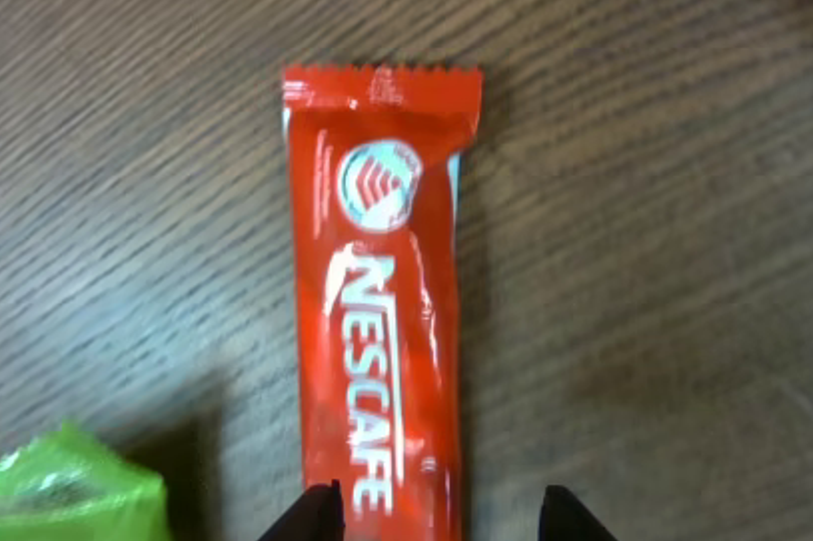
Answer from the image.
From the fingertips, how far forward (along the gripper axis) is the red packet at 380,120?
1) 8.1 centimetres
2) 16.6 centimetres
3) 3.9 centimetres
3
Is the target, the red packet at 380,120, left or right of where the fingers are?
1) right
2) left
2
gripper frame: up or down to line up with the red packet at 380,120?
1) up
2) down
1
